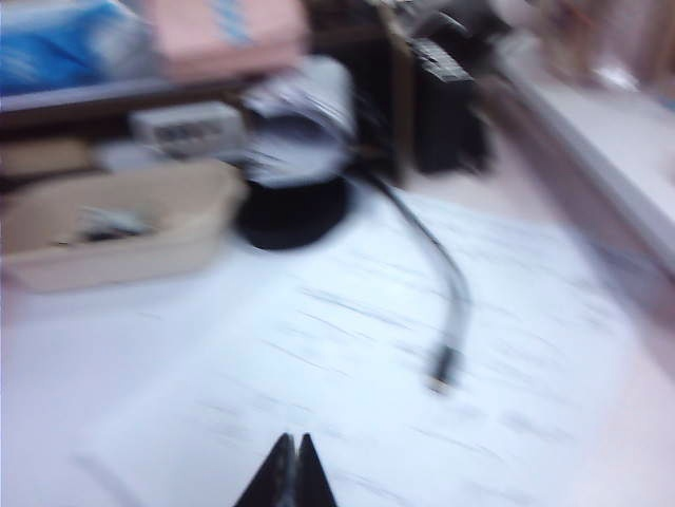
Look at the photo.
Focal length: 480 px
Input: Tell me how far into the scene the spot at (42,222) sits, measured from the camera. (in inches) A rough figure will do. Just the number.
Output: 16
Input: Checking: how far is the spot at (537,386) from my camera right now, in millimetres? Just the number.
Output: 255
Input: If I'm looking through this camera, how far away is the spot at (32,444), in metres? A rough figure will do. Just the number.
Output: 0.26
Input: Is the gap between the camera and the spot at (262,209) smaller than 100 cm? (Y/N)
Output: Y
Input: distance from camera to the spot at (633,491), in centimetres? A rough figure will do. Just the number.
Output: 21
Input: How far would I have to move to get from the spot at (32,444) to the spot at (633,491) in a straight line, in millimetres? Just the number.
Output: 299
